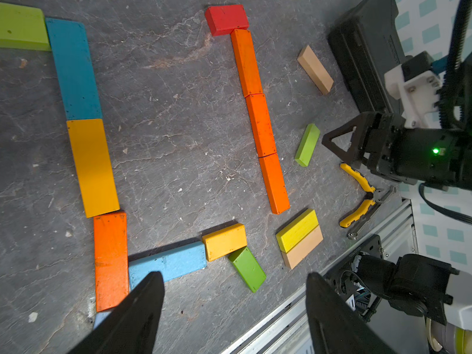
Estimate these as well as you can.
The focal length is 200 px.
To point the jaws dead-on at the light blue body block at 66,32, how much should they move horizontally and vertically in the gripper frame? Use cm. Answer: 16.0 centimeters left, then 11.4 centimeters up
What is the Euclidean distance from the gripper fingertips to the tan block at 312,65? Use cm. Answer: 39.2 centimeters
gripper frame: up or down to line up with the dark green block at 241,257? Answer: down
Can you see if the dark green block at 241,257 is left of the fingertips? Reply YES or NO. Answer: NO
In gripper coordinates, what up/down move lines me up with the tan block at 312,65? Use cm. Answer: 8.7 centimeters up
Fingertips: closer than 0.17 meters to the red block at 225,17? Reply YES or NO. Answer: NO
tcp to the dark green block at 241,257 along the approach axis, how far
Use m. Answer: 0.134 meters
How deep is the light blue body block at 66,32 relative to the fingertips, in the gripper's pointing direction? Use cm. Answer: 16.4 centimeters
